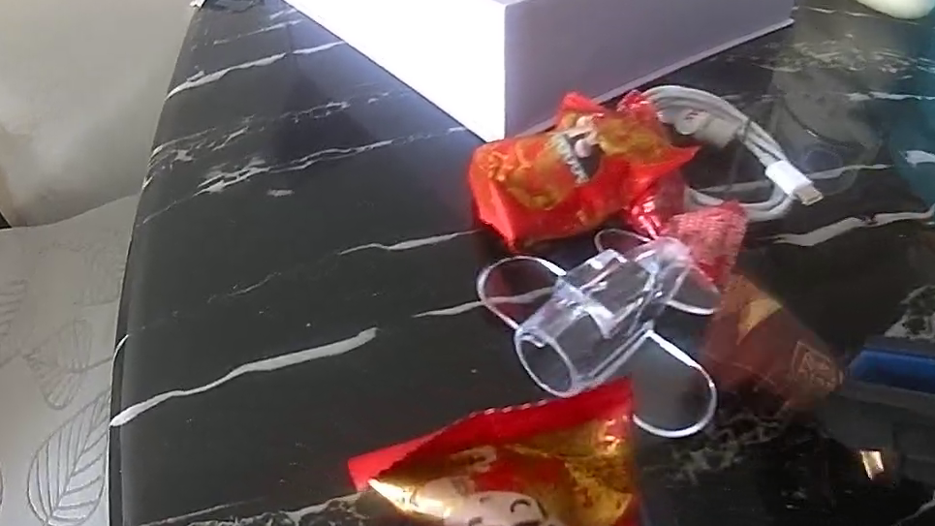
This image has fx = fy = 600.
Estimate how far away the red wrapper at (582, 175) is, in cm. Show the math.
Physical size ≈ 3.1 cm
Edge pixels: (555, 128), (608, 218)
Apparent size = √((608 - 555)² + (218 - 128)²) = 104 px
Depth = focal length · physical size / apparent size = 600 · 3.1 / 104 = 17.9 cm
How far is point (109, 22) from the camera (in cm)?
49.0
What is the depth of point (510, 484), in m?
0.102
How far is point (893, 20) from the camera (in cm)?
32.8
